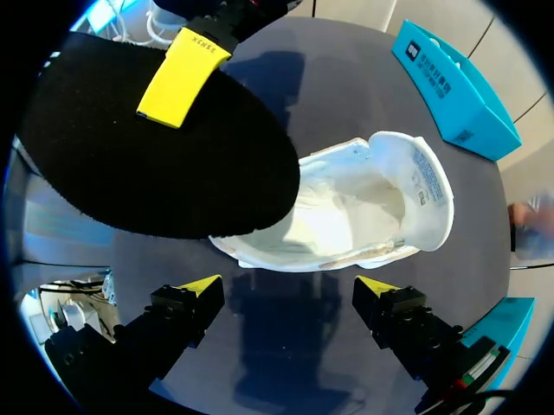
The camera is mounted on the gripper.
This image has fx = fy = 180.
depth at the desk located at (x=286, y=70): 279 millimetres
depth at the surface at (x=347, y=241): 198 millimetres
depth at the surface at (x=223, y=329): 191 millimetres
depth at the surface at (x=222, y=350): 184 millimetres
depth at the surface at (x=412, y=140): 72 millimetres
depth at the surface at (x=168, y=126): 55 millimetres
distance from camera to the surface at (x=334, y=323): 194 millimetres
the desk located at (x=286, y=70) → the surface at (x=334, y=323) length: 435 millimetres
